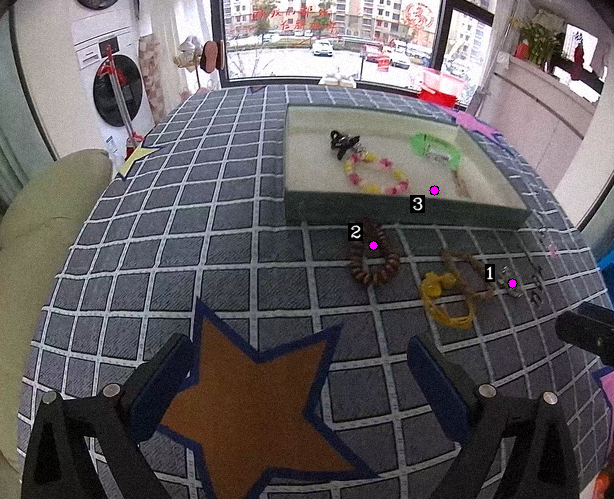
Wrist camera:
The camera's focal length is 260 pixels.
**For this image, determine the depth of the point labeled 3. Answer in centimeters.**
26.5 centimeters

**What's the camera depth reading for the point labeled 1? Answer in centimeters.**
19.3 centimeters

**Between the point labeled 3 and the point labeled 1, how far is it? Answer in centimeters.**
13.4 centimeters

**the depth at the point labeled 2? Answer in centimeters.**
21.2 centimeters

